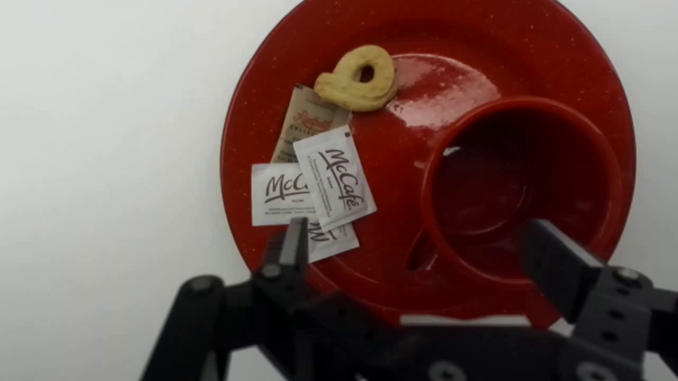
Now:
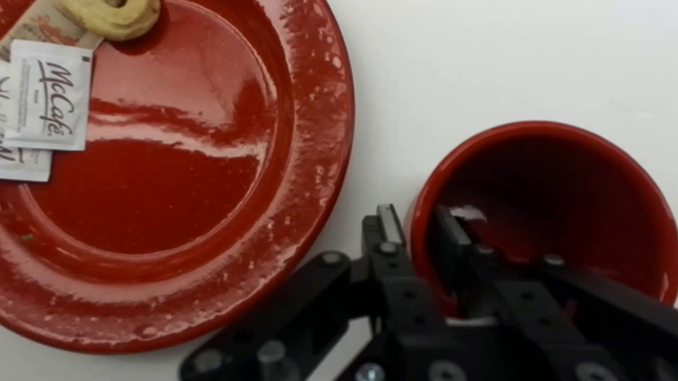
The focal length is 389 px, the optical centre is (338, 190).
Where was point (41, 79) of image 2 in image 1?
[327, 167]
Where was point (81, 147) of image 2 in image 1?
[374, 208]
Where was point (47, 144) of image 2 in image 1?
[351, 217]
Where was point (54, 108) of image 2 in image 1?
[345, 186]
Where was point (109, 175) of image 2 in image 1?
[404, 222]
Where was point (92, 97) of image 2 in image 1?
[363, 164]
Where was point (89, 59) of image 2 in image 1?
[349, 133]
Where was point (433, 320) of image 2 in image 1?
on the gripper
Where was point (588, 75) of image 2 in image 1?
out of view
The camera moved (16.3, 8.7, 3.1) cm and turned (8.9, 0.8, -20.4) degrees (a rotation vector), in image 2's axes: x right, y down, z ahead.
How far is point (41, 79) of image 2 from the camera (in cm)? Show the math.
Same point in image 1: (327, 167)
Lens distortion: small
Without the rotation = (327, 167) rotated by (-8.9, -0.8, 20.4) degrees = (320, 223)
Parallax in x = 320 - 41 = 279 px
Pixels from centre = 320 - 338 = -18 px
Depth = (focal length * move right - pixels from centre * move ahead) / parallax = (389 * 16.3 - (-18) * 3.1) / 279 = (6340.7 - (-55.8)) / 279 = 6396.5 / 279 = 22.9 cm
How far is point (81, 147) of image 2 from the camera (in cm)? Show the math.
Same point in image 1: (374, 208)
Lens distortion: small
Without the rotation = (374, 208) rotated by (-8.9, -0.8, 20.4) degrees = (350, 279)
Parallax in x = 350 - 81 = 269 px
Pixels from centre = 350 - 338 = 12 px
Depth = (focal length * move right - pixels from centre * move ahead) / parallax = (389 * 16.3 - 12 * 3.1) / 269 = (6340.7 - 37.2) / 269 = 6303.5 / 269 = 23.4 cm
